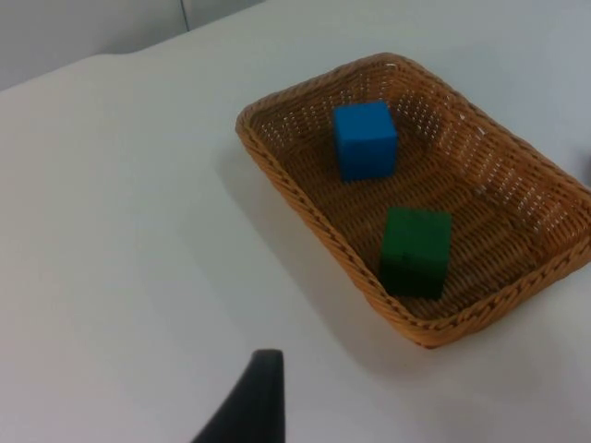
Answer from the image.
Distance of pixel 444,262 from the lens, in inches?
It's roughly 16.1 inches from the lens.
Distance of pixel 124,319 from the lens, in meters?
Depth: 0.462 meters.
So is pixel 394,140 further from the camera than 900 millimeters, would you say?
No.
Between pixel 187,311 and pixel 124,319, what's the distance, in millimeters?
51 millimeters
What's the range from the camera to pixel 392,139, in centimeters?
Approximately 50.0 centimeters.
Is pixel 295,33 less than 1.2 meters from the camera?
Yes.
